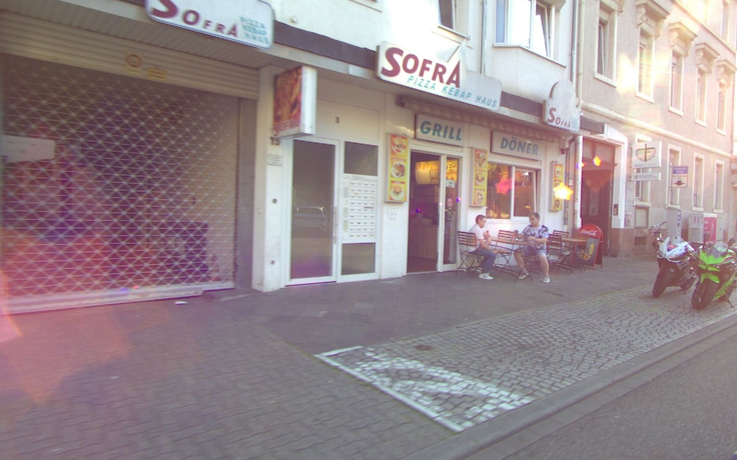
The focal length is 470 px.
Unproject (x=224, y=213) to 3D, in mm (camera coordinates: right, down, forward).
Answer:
(-2568, -291, 8422)

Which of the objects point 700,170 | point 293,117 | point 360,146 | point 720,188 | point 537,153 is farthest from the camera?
point 720,188

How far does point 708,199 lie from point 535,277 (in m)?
15.3

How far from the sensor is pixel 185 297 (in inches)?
269

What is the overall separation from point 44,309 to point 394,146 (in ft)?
18.8

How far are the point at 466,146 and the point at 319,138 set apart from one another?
3729mm

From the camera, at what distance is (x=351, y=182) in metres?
8.22

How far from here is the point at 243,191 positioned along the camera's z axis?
7280mm

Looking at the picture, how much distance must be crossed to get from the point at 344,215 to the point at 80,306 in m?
4.01

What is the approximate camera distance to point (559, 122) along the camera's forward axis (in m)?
10.2

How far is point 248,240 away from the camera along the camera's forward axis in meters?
7.37

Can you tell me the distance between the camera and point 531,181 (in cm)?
1241

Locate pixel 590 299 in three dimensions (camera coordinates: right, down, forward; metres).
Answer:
(3.77, 1.13, 8.09)

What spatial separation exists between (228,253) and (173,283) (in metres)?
1.50

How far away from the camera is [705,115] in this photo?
19896mm

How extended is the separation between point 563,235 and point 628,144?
17.5 feet

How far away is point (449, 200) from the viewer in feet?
32.7

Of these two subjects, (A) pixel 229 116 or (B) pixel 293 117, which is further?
(A) pixel 229 116

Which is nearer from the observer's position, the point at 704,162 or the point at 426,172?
the point at 426,172

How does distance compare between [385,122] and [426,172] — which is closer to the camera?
[385,122]

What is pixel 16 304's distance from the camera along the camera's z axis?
5.65 meters

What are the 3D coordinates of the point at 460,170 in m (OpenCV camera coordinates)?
(1.97, -1.22, 10.13)

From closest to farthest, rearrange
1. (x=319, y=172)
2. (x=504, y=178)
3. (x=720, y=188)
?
(x=319, y=172) < (x=504, y=178) < (x=720, y=188)
